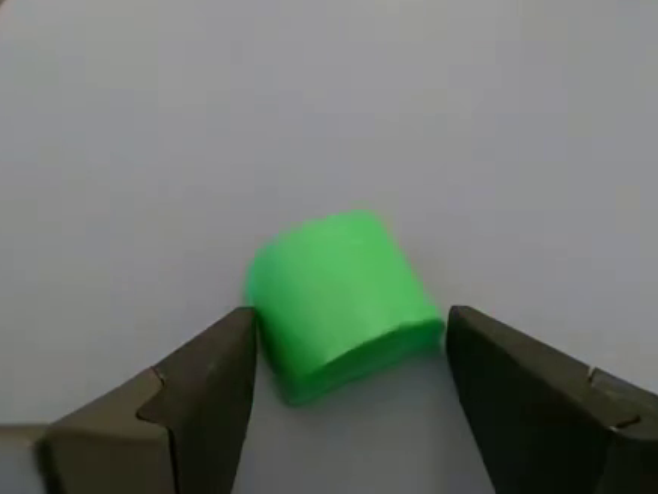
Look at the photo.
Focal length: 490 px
Give me the depth of the spot at (161, 223). I need it in mm. No need to be exact. Tell me briefly.
Looks like 119 millimetres.
How far off is the spot at (92, 333) from whoever took this picture, in mm? No need to be exact. Tell me briefly.
About 100 millimetres from the camera.
For this image, determine the depth of the spot at (208, 402). I need it in mm. No need to be exact. Tell me briefly.
It's 69 millimetres away.
Depth reading at the spot at (231, 425), in mm? No need to be exact. Tell me briefly.
Depth: 82 millimetres.
How far off is the spot at (173, 36) from whoever took this picture, in mm? No need to be exact. Tell me briefly.
It's 165 millimetres away.
Estimate depth: the spot at (509, 113). I need it in mm. No need to be exact. Tell me briefly.
The camera is 158 millimetres from the spot at (509, 113).
How far away from the viewer does the spot at (438, 70) sit, in mm? No need to be exact. Tell me briefly.
Somewhere near 168 millimetres.
How far would I have to move to get from the spot at (161, 223) to the spot at (173, 36) in a straight line, in mm? No need to be exact. Tell me briefly.
~83 millimetres
